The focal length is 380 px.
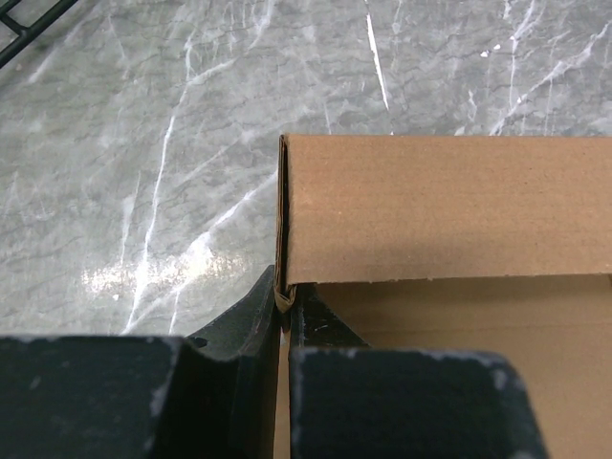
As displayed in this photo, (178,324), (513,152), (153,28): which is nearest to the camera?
(513,152)

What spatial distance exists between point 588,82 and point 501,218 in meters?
0.20

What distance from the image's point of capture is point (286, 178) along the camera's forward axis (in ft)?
0.35

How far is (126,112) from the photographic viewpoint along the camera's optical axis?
202mm

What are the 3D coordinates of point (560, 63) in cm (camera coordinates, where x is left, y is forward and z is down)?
(-16.2, 23.3, -10.6)

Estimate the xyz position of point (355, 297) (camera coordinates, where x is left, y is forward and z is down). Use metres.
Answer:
(-0.025, 0.183, 0.032)

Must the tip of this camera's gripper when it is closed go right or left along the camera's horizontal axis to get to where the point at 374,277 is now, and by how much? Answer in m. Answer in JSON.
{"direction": "right", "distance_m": 0.024}

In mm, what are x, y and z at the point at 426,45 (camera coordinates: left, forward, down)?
(-75, 227, -114)

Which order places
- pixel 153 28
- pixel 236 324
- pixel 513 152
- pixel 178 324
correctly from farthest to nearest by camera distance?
pixel 153 28 > pixel 178 324 > pixel 513 152 > pixel 236 324

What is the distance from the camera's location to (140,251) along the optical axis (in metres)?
0.19

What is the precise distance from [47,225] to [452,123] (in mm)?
228

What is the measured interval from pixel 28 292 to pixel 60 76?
116 mm

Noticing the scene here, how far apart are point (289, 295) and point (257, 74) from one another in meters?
0.15

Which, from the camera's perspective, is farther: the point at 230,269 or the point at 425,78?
the point at 425,78

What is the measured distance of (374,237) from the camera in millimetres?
99

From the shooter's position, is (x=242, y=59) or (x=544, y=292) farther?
(x=242, y=59)

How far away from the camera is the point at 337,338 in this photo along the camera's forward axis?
3.13 inches

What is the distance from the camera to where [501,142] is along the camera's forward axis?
11.5 cm

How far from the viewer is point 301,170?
105 mm

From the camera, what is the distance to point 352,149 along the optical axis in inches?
4.30

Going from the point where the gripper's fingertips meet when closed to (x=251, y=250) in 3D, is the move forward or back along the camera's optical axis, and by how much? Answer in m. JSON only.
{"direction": "forward", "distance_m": 0.046}

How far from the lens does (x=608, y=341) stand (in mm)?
196

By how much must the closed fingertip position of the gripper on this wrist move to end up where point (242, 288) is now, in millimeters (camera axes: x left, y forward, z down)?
(26, 42, 11)

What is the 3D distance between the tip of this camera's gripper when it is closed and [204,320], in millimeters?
64

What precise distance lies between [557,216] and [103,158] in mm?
203

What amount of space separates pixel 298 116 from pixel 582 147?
13.6cm

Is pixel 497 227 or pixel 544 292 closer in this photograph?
pixel 497 227
